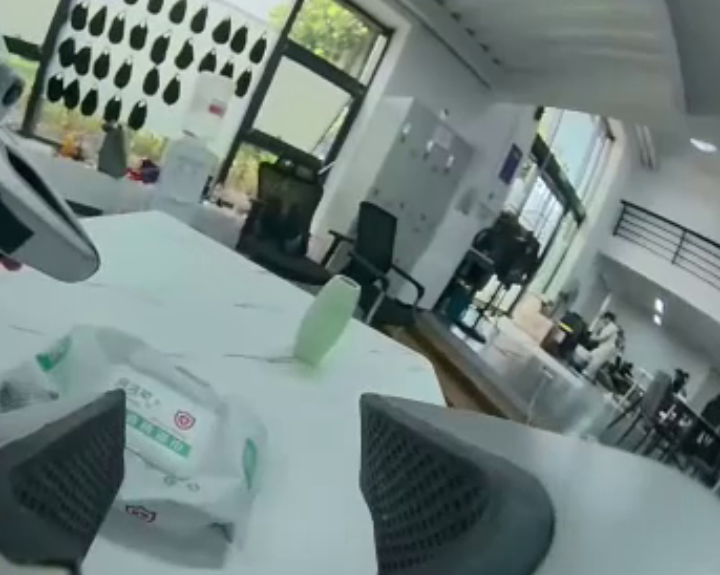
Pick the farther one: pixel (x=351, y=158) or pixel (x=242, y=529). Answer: pixel (x=351, y=158)
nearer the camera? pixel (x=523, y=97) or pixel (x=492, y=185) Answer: pixel (x=523, y=97)
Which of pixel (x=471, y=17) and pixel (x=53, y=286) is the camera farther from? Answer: pixel (x=471, y=17)
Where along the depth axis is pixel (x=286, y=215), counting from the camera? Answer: ~211 cm
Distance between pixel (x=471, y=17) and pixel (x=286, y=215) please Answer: ~246 cm
